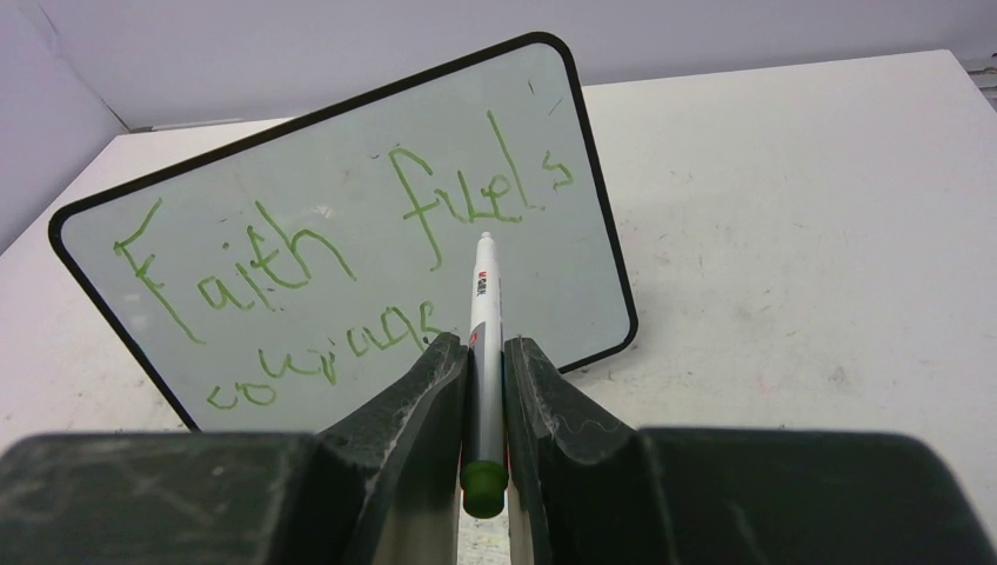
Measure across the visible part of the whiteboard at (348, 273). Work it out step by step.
Physical size ≈ 29.9 cm
Edge pixels: (132, 352), (602, 182)
Size in pixels = √((602 − 132)² + (352 − 182)²) = 500 px
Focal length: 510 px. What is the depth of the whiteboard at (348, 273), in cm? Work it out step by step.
Depth = focal length × physical size ÷ size in pixels = 510 × 29.9 ÷ 500 = 30.5 cm
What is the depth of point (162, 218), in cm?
27.8
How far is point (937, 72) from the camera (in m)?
0.495
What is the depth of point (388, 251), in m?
0.303
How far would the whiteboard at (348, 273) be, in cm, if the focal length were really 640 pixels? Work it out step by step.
Depth = focal length × physical size ÷ size in pixels = 640 × 29.9 ÷ 500 = 38.3 cm
